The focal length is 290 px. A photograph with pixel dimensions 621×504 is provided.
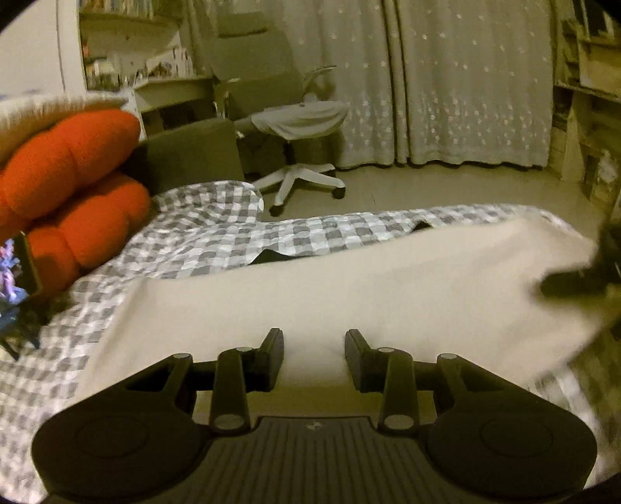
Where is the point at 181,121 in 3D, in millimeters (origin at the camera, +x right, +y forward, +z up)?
(-820, 1500, 924)

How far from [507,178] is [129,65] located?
2.472m

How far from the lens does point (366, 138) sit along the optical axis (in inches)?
64.86

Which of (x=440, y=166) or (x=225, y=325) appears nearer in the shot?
(x=225, y=325)

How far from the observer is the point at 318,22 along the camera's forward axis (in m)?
1.237

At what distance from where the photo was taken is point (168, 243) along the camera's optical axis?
0.381m

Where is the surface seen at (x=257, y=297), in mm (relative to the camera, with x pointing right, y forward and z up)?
(-40, 205, -20)

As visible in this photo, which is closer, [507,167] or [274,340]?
[274,340]

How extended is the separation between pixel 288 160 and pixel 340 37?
0.851 m

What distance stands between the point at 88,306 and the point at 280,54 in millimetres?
1656

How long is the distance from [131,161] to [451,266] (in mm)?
593

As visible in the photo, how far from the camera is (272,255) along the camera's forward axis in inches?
10.27

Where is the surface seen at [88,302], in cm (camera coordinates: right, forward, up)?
(-26.3, 26.2, -3.8)

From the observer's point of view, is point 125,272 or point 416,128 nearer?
point 125,272

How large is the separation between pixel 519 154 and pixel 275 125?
165.7 centimetres

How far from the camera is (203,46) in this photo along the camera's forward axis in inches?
44.29

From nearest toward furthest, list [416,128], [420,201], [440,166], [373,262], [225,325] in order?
[225,325] < [373,262] < [420,201] < [416,128] < [440,166]

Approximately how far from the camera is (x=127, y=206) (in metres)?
0.391

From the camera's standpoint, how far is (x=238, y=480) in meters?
0.043

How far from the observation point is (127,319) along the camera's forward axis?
18.0cm

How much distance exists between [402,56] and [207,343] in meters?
1.804

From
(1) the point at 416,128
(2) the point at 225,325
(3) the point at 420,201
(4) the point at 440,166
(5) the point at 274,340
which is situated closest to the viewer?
(5) the point at 274,340

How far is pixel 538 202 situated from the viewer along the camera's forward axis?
1221 mm
